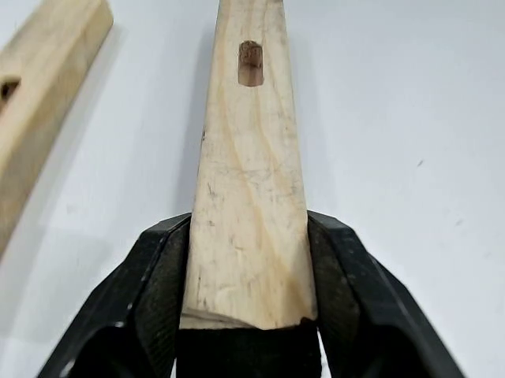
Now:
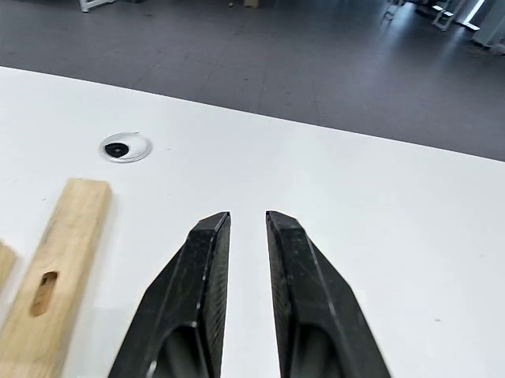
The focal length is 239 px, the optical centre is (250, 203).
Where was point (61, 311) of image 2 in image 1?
[29, 115]
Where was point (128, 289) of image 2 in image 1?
[127, 116]
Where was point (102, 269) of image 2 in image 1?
[91, 95]
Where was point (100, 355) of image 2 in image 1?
[96, 184]
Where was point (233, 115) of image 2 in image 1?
out of view
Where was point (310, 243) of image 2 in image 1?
on the gripper
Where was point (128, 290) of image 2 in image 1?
[127, 118]
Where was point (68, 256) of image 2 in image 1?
[37, 60]
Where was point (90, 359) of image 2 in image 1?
[82, 188]
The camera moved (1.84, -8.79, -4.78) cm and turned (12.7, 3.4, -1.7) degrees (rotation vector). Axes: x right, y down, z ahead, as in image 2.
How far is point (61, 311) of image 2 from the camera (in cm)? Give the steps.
Same point in image 1: (29, 115)
Lens distortion: small
With the camera's turn undone = (29, 115) rotated by (-12.7, -3.4, 1.7) degrees = (18, 162)
Disparity in y = 162 - 311 = -149 px
Pixels from centre = 162 - 203 = -41 px
Depth = (focal length · move down - pixels from centre · move ahead) / disparity = (239 · (-8.79) - (-41) · (-4.78)) / (-149) = (-2100.81 - 195.98) / (-149) = -2296.79 / (-149) = 15.4 cm
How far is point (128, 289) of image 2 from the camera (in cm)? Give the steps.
Same point in image 1: (127, 116)
Lens distortion: small
With the camera's turn undone = (127, 116) rotated by (-12.7, -3.4, 1.7) degrees = (118, 167)
Disparity in y = 167 - 289 = -122 px
Pixels from centre = 167 - 203 = -36 px
Depth = (focal length · move down - pixels from centre · move ahead) / disparity = (239 · (-8.79) - (-36) · (-4.78)) / (-122) = (-2100.81 - 172.08) / (-122) = -2272.89 / (-122) = 18.6 cm
